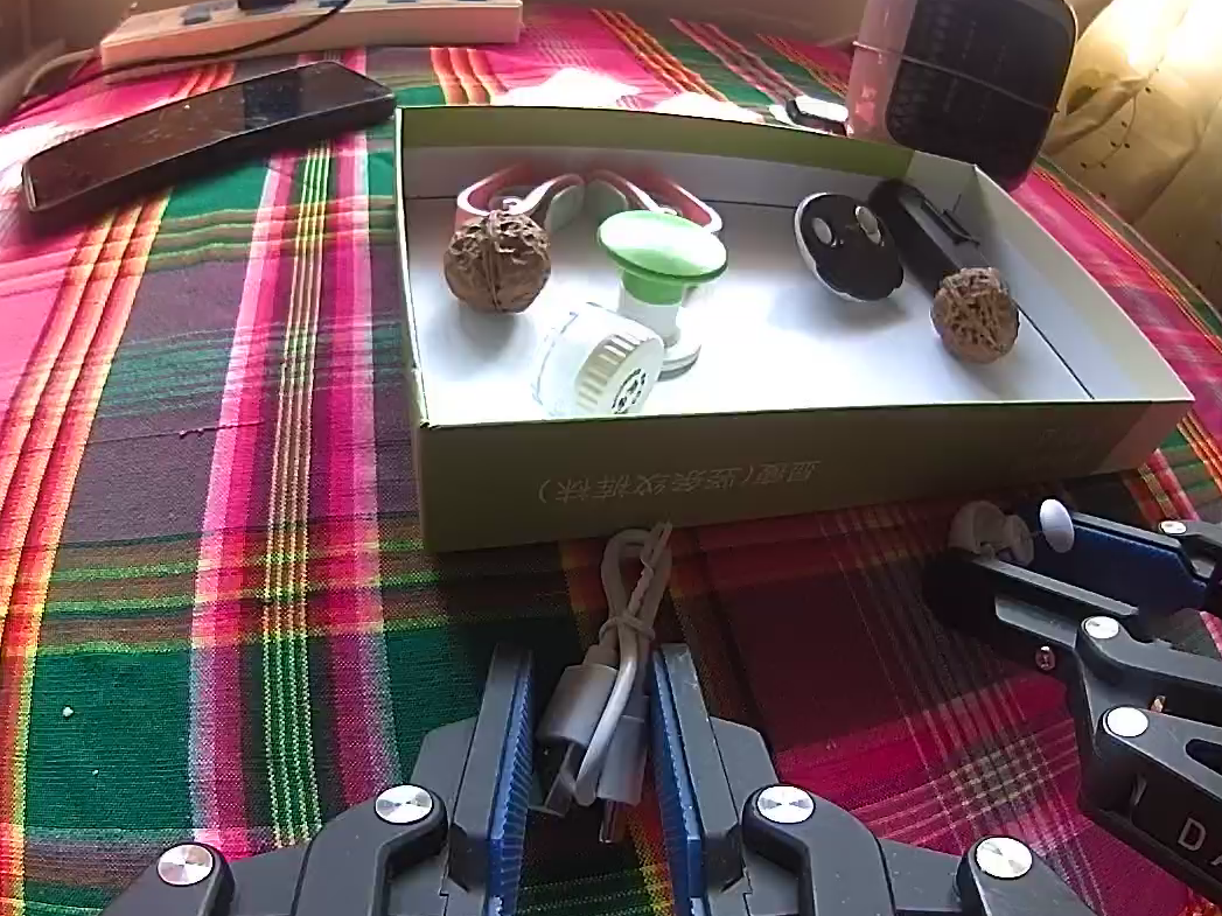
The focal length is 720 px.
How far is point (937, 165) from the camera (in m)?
0.256
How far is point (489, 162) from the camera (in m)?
0.221
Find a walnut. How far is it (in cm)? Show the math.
Pixel: (494, 257)
Edge pixels: (444, 261), (550, 261)
Size in pixels = 550 - 444 = 106 px
True size ~ 2.8 cm
Distance from the camera = focal length * true size / size in pixels = 720 * 2.8 / 106 = 19.0 cm
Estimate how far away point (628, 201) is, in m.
0.215
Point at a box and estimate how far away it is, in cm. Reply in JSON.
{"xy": [824, 425], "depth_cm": 13.4}
